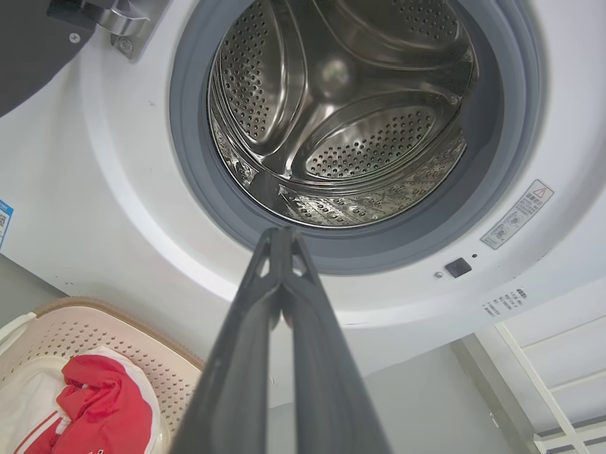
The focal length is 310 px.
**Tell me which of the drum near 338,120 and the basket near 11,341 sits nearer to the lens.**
The basket

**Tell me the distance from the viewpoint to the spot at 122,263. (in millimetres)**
408 mm

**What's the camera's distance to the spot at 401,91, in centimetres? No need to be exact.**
63 cm

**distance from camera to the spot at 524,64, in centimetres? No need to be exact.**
25 cm

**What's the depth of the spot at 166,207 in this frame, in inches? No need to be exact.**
15 in

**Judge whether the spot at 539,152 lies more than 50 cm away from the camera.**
No

